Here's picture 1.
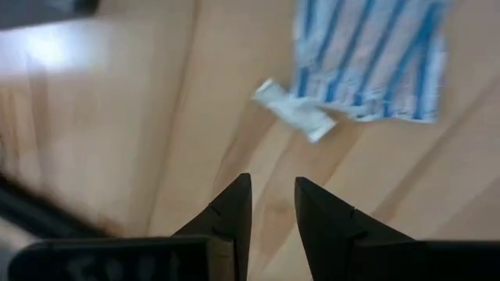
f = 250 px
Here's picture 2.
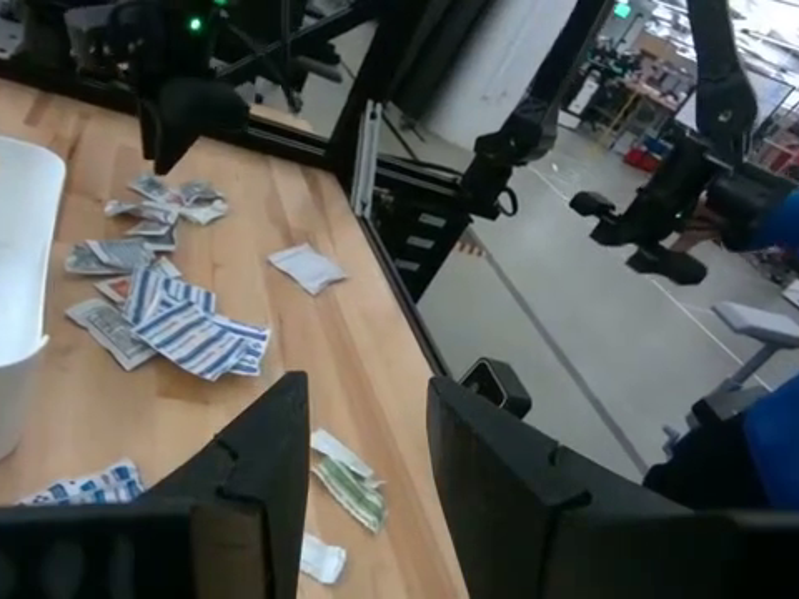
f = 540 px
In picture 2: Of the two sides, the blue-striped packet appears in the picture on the left.
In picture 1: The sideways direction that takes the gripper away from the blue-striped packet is left.
